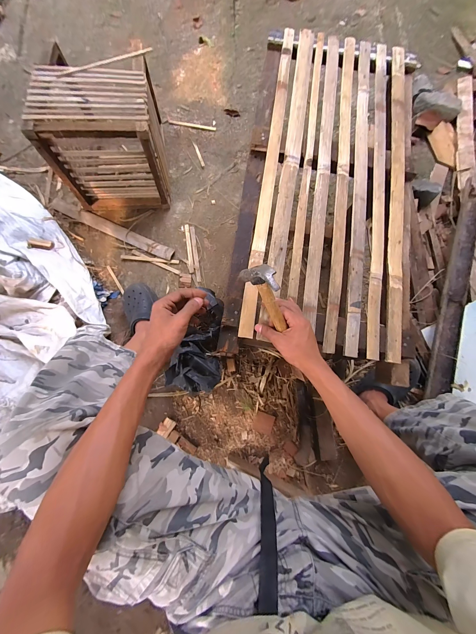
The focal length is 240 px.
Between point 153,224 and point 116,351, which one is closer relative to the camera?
point 116,351

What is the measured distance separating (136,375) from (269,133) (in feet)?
1.967

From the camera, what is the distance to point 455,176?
957 millimetres

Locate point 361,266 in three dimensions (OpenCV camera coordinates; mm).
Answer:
(263, -108, 506)

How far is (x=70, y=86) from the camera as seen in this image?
0.647m

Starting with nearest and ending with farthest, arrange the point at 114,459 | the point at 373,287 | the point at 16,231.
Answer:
1. the point at 114,459
2. the point at 373,287
3. the point at 16,231

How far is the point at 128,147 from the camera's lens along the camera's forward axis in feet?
3.066

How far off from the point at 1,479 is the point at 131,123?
77.2 centimetres

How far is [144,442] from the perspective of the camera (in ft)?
1.263

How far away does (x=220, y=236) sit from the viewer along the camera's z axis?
35.24 inches

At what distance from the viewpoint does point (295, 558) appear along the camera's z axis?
340 mm

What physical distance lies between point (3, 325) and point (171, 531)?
80.6 centimetres

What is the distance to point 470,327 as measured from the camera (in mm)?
773

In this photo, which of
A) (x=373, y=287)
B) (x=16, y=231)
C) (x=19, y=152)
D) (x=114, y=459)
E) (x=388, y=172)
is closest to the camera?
(x=114, y=459)

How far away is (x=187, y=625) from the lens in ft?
1.098

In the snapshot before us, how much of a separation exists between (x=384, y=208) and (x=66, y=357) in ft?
2.399

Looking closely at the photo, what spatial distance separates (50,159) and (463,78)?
1.634m

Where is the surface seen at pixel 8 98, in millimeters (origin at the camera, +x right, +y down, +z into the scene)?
(-937, -895, 971)

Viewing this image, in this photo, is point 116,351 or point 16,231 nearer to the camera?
point 116,351

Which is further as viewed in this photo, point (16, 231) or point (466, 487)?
point (16, 231)

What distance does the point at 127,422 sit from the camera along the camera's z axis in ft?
1.039

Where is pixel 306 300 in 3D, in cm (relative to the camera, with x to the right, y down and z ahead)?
(14.1, -3.3, 48.8)

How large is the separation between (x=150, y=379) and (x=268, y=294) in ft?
0.755
